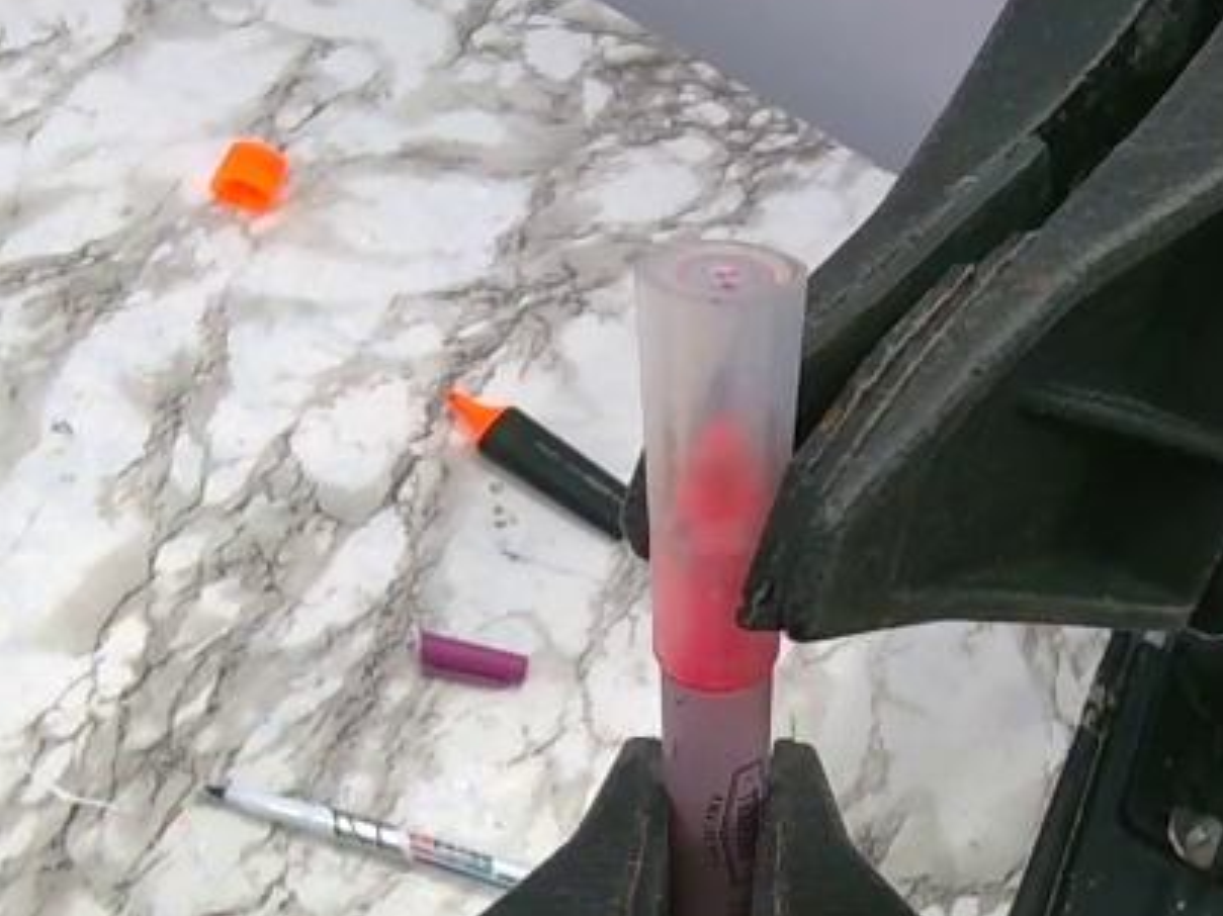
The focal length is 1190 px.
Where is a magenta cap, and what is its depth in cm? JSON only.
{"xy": [447, 656], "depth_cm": 45.0}
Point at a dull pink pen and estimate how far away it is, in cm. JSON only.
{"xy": [717, 301], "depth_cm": 9.1}
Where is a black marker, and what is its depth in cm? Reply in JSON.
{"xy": [526, 450], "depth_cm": 51.0}
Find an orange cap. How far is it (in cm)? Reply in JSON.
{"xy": [250, 177], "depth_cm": 55.0}
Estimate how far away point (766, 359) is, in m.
0.095
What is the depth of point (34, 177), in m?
0.526
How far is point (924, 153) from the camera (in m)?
0.130
